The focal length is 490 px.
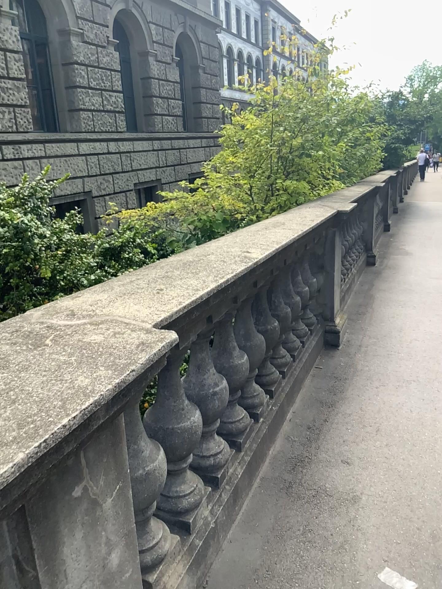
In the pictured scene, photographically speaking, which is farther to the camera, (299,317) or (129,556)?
(299,317)

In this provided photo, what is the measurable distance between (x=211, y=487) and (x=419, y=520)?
854 mm

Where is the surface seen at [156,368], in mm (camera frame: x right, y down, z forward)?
(-126, 159, 978)

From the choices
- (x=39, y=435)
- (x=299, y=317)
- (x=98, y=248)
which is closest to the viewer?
(x=39, y=435)

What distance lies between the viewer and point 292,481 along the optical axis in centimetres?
221

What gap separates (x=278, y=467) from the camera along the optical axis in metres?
2.32

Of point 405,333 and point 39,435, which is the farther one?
point 405,333

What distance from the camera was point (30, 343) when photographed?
3.03ft

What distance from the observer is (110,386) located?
793 millimetres

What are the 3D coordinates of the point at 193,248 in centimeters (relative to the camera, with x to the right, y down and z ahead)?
(-10, -15, 189)

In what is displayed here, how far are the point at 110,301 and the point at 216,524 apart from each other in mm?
1064

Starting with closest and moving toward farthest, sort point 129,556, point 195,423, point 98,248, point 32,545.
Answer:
point 32,545 → point 129,556 → point 195,423 → point 98,248

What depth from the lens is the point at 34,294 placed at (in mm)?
2227

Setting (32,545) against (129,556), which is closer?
(32,545)

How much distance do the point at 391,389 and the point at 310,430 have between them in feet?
2.45

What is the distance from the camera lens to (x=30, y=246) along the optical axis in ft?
7.17

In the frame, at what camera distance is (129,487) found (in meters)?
1.10

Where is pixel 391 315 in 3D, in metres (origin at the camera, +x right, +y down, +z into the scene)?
(1.58, 0.25, 4.55)

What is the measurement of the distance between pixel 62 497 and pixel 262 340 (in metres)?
1.67

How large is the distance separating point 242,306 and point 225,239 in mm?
310

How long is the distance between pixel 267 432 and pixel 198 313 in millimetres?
1075

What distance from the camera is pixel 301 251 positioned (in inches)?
123

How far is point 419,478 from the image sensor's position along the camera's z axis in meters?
2.20
